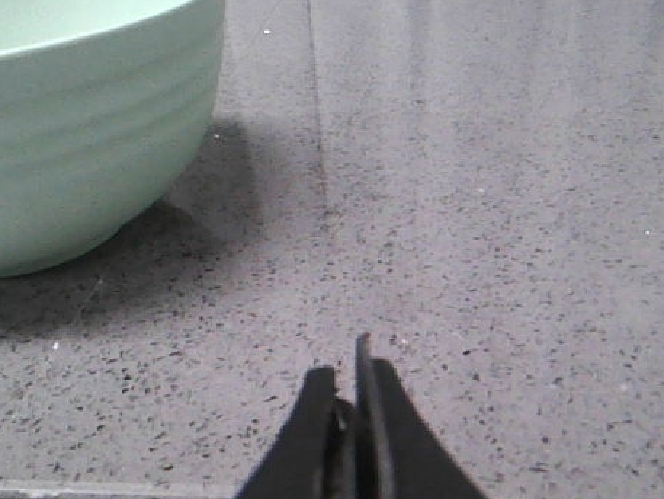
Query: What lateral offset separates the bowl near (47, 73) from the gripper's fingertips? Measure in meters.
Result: To line the gripper up with the bowl, it needs to move 0.085 meters left.
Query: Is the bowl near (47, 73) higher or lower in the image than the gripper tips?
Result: In the image, the bowl near (47, 73) appears higher than the gripper tips.
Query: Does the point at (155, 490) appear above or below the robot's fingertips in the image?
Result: The point at (155, 490) appears below the robot's fingertips in the image.
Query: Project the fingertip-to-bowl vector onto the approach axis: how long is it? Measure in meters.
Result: The along-axis distance from the fingertips to the bowl works out to 0.103 meters.
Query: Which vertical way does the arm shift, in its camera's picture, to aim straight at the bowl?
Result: In the wrist camera frame, the gripper points at the bowl by going up.
